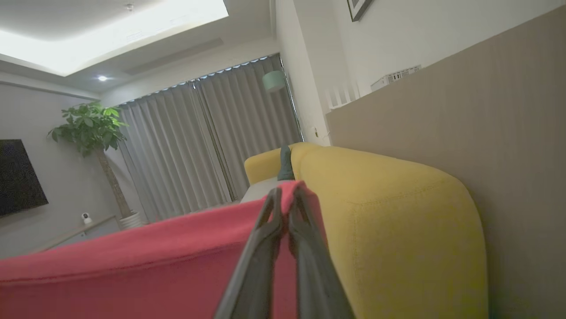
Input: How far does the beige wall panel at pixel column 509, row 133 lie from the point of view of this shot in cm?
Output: 37 centimeters
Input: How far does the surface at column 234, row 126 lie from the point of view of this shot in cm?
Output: 365 centimeters
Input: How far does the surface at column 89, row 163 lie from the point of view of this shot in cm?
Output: 298 centimeters
